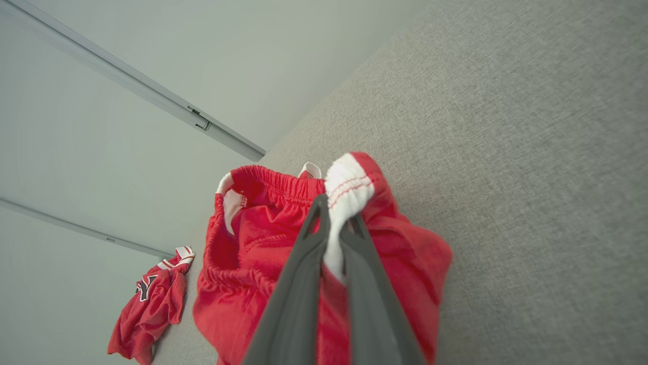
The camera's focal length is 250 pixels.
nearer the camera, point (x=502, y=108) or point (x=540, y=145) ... Point (x=540, y=145).
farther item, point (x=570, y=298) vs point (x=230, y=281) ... Point (x=230, y=281).
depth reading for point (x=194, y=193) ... 92.4 cm.
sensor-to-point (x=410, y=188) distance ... 16.2 cm.
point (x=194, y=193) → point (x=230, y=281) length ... 88.0 cm.
